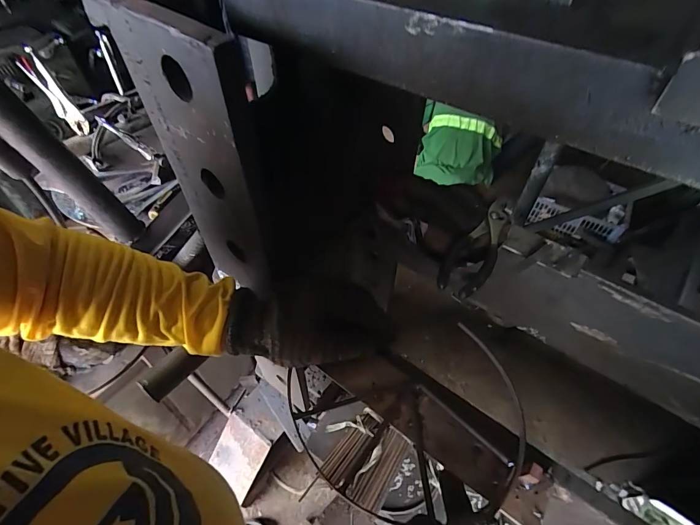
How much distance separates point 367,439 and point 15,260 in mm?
756

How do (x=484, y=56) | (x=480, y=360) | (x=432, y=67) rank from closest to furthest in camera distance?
(x=484, y=56)
(x=432, y=67)
(x=480, y=360)

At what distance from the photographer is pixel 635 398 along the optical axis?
1.194 meters

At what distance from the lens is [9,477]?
16.9 centimetres

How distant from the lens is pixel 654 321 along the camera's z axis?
1.469 ft

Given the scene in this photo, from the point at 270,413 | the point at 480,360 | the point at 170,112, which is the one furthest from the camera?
the point at 480,360

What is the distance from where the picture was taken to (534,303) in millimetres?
550

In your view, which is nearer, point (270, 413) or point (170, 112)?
point (170, 112)

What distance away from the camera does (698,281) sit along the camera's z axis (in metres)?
1.243

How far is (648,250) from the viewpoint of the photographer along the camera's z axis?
1.448 meters

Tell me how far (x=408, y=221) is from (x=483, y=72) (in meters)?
0.272

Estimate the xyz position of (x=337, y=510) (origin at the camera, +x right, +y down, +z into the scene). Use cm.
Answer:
(-3.0, 58.4, 84.9)

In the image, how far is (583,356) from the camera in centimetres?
55.2

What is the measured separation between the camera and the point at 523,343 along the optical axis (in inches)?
55.50

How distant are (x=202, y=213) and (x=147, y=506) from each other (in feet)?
0.888

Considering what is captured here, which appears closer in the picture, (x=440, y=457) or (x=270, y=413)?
(x=440, y=457)

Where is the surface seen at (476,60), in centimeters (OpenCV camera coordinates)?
(7.2, -11.5, 20.5)

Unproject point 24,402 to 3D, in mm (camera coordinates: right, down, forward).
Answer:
(-179, 77, 198)

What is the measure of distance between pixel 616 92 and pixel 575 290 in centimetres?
37.8

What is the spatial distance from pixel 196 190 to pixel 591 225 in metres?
1.693

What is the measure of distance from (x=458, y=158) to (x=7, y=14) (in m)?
1.850

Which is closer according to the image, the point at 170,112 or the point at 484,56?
the point at 484,56

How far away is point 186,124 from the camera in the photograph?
29.1 centimetres
